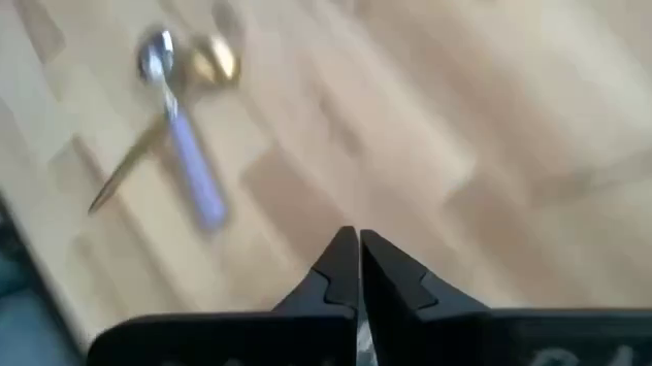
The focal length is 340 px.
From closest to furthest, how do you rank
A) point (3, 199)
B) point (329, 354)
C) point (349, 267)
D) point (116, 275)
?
point (329, 354) < point (349, 267) < point (116, 275) < point (3, 199)

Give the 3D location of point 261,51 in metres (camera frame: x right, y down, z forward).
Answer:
(-0.046, -0.095, 0.242)

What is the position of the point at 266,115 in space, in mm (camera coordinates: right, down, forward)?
(-42, -48, 238)

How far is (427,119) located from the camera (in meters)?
0.213

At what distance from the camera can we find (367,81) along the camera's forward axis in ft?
0.731

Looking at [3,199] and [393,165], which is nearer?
[393,165]

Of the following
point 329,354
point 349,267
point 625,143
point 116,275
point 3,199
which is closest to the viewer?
point 329,354

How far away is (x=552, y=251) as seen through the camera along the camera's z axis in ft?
0.634

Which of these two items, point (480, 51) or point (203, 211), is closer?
point (480, 51)

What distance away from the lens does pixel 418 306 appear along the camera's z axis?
0.195ft

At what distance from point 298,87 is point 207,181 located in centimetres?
9.2

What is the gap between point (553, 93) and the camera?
0.646ft

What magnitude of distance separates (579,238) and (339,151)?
6.00 inches

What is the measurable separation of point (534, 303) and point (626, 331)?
0.629 feet

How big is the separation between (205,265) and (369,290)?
0.190 metres

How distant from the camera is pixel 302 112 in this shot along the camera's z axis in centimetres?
23.2

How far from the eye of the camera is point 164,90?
0.259 m

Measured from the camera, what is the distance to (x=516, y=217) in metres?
0.199

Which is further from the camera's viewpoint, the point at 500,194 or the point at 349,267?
the point at 500,194

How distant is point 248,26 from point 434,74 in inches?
5.44

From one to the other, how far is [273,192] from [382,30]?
0.132 metres

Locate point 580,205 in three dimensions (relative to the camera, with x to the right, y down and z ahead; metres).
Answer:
(0.149, 0.013, 0.191)

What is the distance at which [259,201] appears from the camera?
9.32 inches
